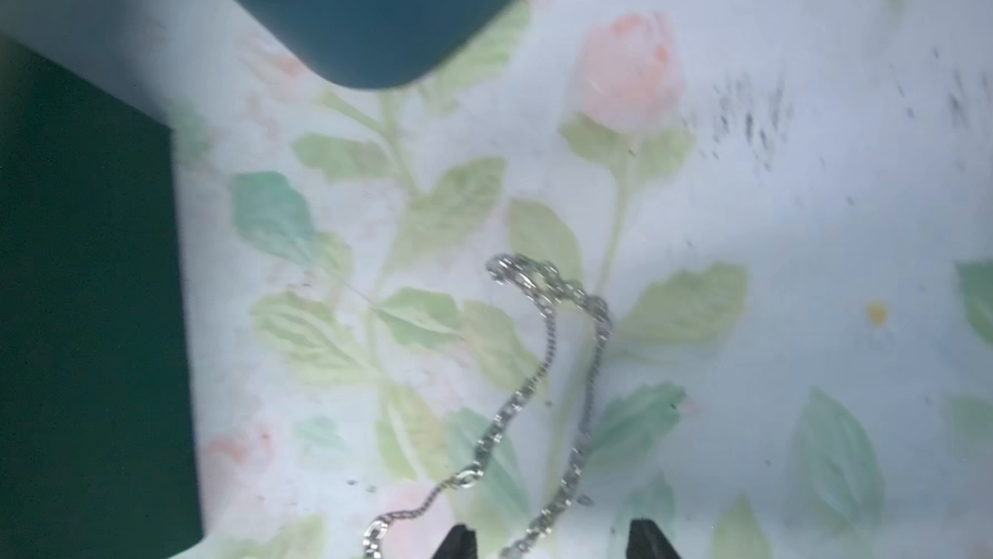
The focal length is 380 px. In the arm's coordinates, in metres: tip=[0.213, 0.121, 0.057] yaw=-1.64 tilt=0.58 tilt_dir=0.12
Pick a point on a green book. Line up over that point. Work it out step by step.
Green book: pixel (97, 469)
Where the gripper would land: (560, 480)
Gap right in the picture ~ -0.152 m
Gap up in the picture ~ 0.008 m
Picture right, in the arm's axes = (cos(yaw), sin(yaw)) = (cos(-1.64), sin(-1.64)) = (-0.069, -0.998)
Picture up, in the arm's axes = (-sin(yaw), cos(yaw)) = (0.998, -0.069)
Move = gap right * picture right + gap up * picture up = -0.152 * (-0.069, -0.998) + 0.008 * (0.998, -0.069) = (0.018, 0.151) m
New position = tip + move = (0.213, 0.121) + (0.018, 0.151) = (0.231, 0.272) m
Distance to move = sqrt(0.018**2 + 0.151**2) = 0.152 m
Lined up already (within 0.02 m)? 0.152 >= 0.02, so no
